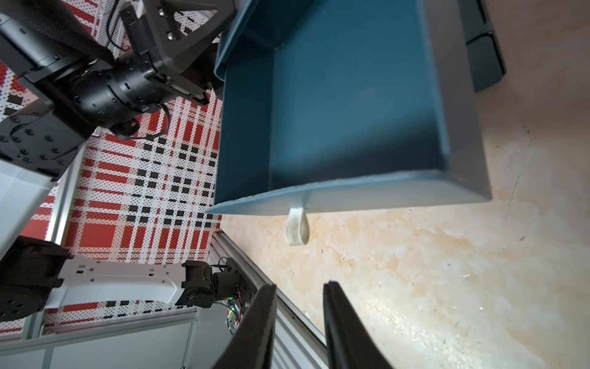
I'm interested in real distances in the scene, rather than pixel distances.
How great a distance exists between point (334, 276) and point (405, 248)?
12.0cm

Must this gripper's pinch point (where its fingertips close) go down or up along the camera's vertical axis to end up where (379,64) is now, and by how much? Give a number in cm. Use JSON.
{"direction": "up", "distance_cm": 12.0}

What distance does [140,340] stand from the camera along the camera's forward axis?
2.235 ft

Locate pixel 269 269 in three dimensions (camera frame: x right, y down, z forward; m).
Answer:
(-0.060, 0.183, 0.464)

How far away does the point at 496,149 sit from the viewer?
0.201m

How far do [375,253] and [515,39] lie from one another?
25.9 centimetres

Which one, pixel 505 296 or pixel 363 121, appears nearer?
pixel 363 121

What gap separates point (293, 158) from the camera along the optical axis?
0.635ft

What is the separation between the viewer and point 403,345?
231 millimetres

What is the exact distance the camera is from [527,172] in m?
0.182

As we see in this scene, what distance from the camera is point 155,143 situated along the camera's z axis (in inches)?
27.28

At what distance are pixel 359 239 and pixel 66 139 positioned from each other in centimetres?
37.3

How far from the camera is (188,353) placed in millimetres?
756

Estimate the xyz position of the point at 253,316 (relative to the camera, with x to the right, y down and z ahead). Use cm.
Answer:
(-1.5, 4.3, 7.1)

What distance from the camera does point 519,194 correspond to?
0.183m

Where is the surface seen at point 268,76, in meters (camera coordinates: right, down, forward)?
(-0.031, -0.109, 0.229)

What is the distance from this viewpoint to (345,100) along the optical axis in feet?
0.490

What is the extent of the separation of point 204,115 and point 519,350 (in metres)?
0.880

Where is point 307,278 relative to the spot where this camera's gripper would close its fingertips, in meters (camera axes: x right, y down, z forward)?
(0.020, 0.109, 0.270)

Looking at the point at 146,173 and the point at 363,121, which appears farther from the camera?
the point at 146,173

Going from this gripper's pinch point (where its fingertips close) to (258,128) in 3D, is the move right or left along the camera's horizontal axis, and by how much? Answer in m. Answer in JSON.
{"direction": "left", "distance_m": 0.040}

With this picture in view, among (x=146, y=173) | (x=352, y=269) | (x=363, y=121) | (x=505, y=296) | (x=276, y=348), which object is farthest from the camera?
(x=146, y=173)

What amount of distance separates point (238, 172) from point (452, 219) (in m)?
0.226

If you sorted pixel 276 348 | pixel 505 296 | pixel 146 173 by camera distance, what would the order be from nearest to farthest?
1. pixel 505 296
2. pixel 276 348
3. pixel 146 173

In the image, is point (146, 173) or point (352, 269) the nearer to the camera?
point (352, 269)

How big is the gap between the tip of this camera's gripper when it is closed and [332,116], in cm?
11.9

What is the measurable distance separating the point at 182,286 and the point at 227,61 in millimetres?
429
